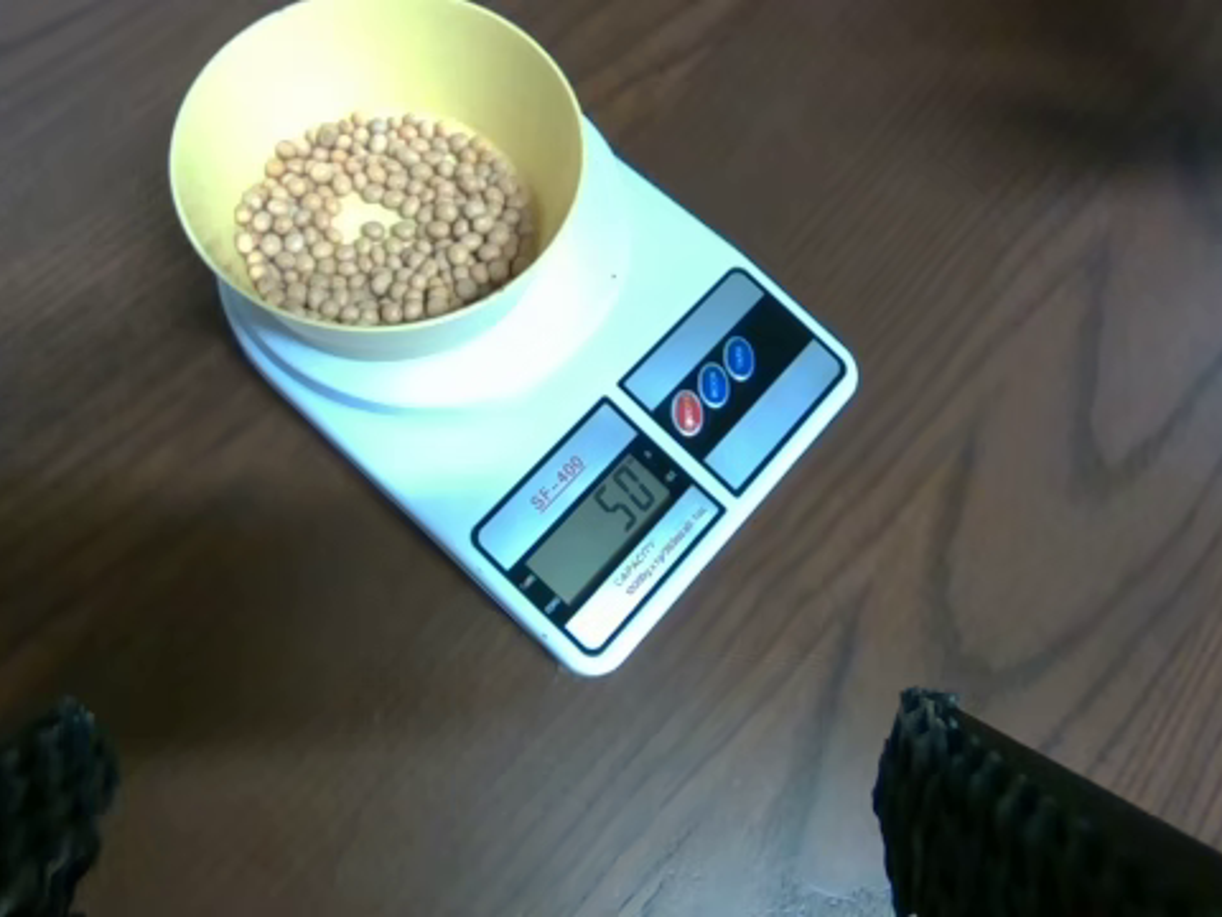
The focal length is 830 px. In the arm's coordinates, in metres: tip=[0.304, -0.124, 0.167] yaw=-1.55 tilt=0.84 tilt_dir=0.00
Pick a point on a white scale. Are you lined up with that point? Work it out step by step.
White scale: at (579, 444)
Spot straight below the gripper: (483, 780)
Offset right in the picture ~ 0.030 m
Offset up in the picture ~ 0.103 m
Picture right, in the arm's axes = (cos(yaw), sin(yaw)) = (cos(-1.55), sin(-1.55)) = (0.021, -1.000)
Picture up, in the arm's axes = (-sin(yaw), cos(yaw)) = (1.000, 0.021)
Move = offset right * picture right + offset up * picture up = 0.030 * (0.021, -1.000) + 0.103 * (1.000, 0.021) = (0.104, -0.028) m
New position = tip + move = (0.304, -0.124) + (0.104, -0.028) = (0.408, -0.152) m
Distance to move = sqrt(0.104**2 + (-0.028)**2) = 0.108 m
Lined up (within 0.02 m)? 0.108 >= 0.02, so no
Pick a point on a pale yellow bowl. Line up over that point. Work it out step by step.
Pale yellow bowl: at (334, 59)
Spot straight below the gripper: (483, 780)
Offset right in the picture ~ -0.054 m
Offset up in the picture ~ 0.220 m
Picture right, in the arm's axes = (cos(yaw), sin(yaw)) = (cos(-1.55), sin(-1.55)) = (0.021, -1.000)
Picture up, in the arm's axes = (-sin(yaw), cos(yaw)) = (1.000, 0.021)
Move = offset right * picture right + offset up * picture up = -0.054 * (0.021, -1.000) + 0.220 * (1.000, 0.021) = (0.219, 0.059) m
New position = tip + move = (0.304, -0.124) + (0.219, 0.059) = (0.523, -0.065) m
Distance to move = sqrt(0.219**2 + 0.059**2) = 0.227 m
Lined up to begin with (within 0.02 m)? 0.227 >= 0.02, so no
